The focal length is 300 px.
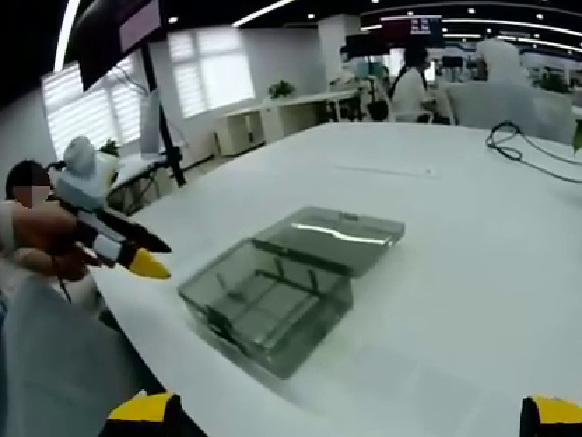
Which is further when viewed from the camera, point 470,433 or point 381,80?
point 381,80

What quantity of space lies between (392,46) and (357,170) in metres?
2.483

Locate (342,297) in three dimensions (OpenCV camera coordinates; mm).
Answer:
(47, 73, 265)

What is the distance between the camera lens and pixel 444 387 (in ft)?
0.580

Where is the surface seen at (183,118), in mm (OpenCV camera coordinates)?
(-1846, -1712, 4592)

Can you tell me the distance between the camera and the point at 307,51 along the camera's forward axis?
5777 millimetres

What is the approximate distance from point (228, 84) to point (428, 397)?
18.365ft

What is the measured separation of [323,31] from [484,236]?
609.7 centimetres

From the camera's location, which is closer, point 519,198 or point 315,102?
point 519,198

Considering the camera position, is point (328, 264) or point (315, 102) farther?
point (315, 102)

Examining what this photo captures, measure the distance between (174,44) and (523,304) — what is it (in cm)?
558.3

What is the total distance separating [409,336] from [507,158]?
62.3cm

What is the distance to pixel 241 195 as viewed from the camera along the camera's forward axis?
689 millimetres

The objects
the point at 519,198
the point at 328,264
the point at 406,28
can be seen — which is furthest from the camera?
the point at 406,28

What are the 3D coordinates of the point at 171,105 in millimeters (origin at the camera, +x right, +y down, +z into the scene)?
(-2043, -1906, 4417)

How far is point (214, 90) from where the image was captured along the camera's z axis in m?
4.832

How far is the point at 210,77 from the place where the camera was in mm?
4722

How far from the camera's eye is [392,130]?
101.7 centimetres

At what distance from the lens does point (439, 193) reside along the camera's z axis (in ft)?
1.561

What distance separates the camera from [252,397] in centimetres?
21.8

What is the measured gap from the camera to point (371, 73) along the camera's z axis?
3453 millimetres

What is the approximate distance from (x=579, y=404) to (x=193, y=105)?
536.6 centimetres

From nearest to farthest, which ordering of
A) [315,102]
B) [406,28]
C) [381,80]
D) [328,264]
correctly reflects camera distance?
[328,264], [406,28], [381,80], [315,102]
